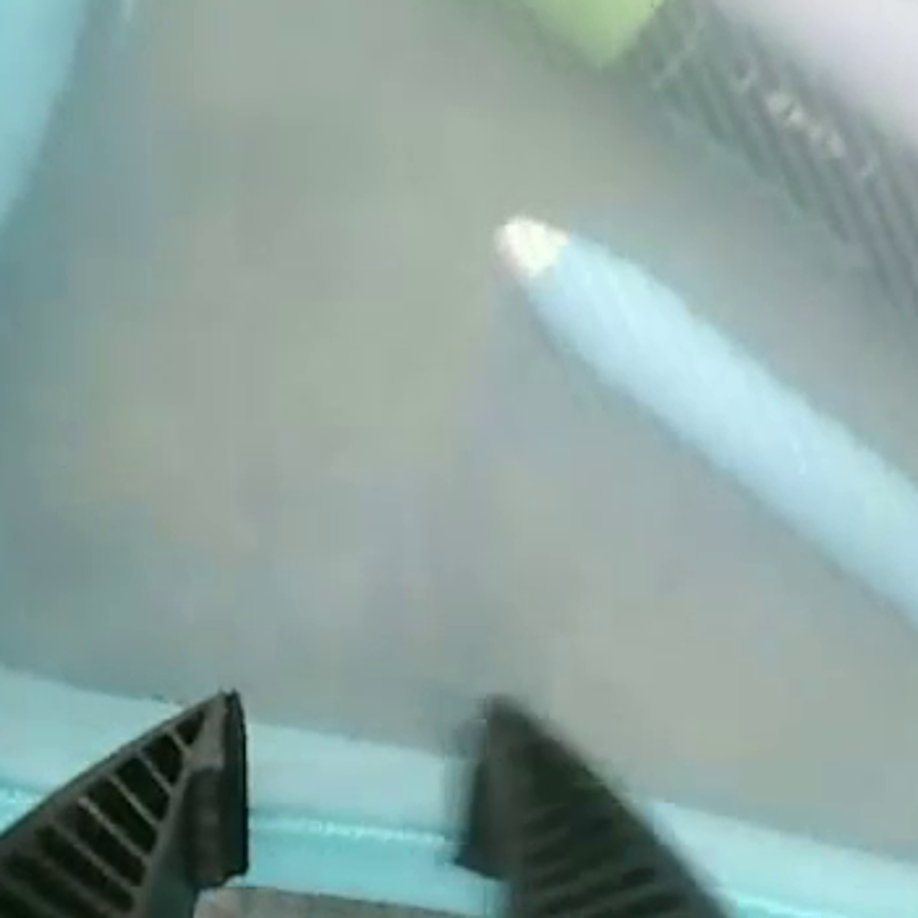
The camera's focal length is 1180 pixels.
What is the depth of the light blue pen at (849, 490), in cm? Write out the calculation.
Real span ~ 1.3 cm
Endpoints: (811, 541), (878, 454)
Span in the image = sqrt((878 - 811)**2 + (541 - 454)**2) = 110 px
Depth = focal length * real span / span in the image = 1180 * 1.3 / 110 = 13.9 cm
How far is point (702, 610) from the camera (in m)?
0.14
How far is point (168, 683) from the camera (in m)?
0.14
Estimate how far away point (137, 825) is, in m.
0.11
